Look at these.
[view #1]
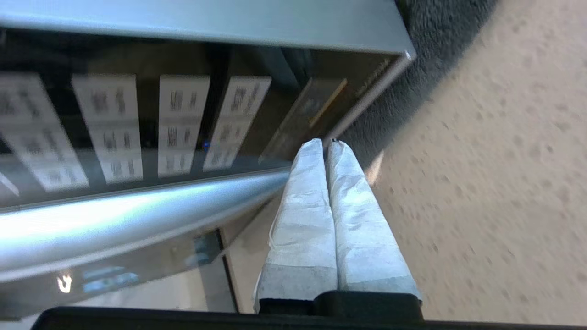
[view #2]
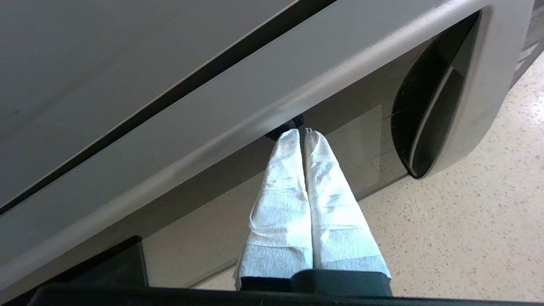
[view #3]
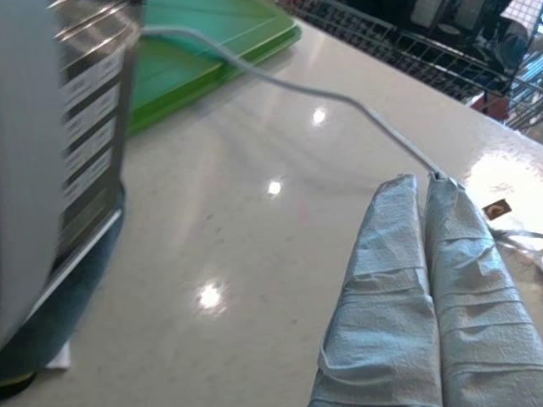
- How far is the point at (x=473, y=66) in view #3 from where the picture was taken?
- about 124.7cm
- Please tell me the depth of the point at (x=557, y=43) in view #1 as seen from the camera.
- about 10.4cm
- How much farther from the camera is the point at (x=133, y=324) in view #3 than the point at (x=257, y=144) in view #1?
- 21.6cm
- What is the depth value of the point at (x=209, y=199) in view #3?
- about 46.6cm
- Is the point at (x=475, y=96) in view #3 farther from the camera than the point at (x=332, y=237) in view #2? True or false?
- true
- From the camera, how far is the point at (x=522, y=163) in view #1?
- about 11.8cm
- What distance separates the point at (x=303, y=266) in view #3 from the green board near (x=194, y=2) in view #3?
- about 42.4cm
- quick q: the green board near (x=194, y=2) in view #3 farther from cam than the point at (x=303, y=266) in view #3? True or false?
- true
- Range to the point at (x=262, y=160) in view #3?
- about 53.1cm
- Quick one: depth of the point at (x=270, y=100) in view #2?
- about 10.3cm
